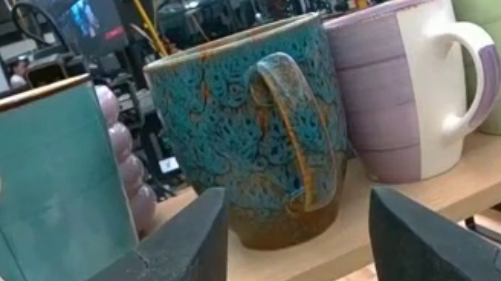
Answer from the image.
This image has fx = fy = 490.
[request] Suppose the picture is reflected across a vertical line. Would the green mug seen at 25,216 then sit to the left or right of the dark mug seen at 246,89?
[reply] right
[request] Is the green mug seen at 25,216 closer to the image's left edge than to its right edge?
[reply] yes
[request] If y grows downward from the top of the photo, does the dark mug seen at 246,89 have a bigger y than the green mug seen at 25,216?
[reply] no
